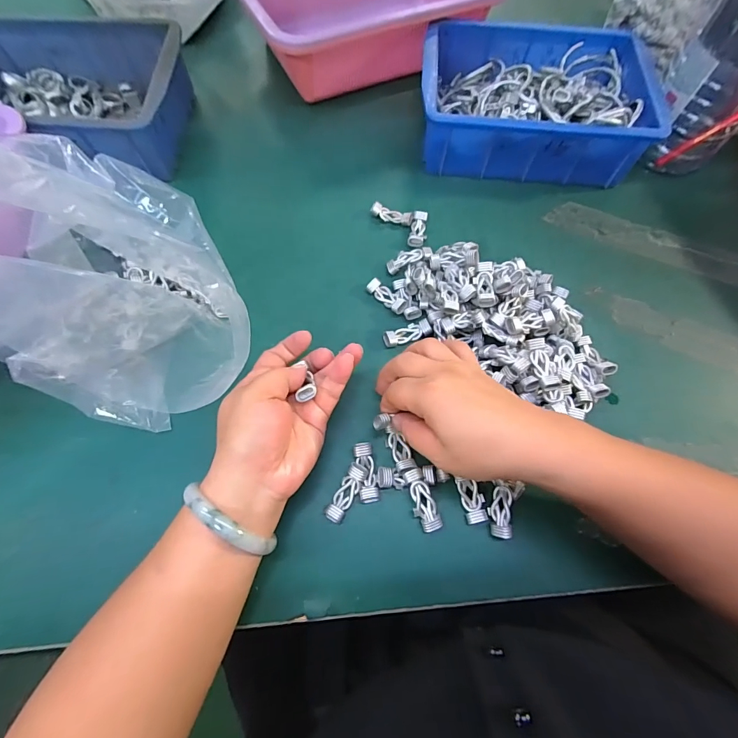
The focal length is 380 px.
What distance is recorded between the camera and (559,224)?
405 millimetres

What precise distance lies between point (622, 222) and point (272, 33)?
0.430 metres

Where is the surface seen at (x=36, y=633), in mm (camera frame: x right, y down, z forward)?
(-219, 173, 252)

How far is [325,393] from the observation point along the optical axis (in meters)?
0.275

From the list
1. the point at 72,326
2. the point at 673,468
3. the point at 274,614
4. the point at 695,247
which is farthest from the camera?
the point at 695,247

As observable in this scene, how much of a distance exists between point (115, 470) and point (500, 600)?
302 mm

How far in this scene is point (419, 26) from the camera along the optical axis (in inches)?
16.97

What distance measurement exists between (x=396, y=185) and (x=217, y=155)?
213mm

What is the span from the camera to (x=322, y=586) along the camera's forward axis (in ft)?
0.892

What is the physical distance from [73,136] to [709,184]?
2.279 ft

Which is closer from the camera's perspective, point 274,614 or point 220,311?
point 274,614

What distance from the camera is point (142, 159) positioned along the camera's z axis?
0.388 metres

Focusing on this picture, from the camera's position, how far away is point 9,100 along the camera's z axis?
1.443 ft

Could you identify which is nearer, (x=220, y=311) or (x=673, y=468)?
(x=673, y=468)

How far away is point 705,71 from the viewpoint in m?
0.359

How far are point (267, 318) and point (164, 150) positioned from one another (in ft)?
0.752

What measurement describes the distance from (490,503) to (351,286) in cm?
23.1

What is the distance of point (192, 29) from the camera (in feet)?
1.685

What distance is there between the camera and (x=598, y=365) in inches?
12.87

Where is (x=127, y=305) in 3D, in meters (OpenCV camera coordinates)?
(-0.206, -0.054, 0.324)

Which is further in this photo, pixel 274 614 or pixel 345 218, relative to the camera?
pixel 345 218

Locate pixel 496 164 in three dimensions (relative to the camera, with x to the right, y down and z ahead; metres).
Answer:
(0.139, -0.222, 0.409)

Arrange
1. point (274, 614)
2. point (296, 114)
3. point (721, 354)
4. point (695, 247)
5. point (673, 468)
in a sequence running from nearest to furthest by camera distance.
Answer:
point (673, 468) < point (274, 614) < point (721, 354) < point (695, 247) < point (296, 114)
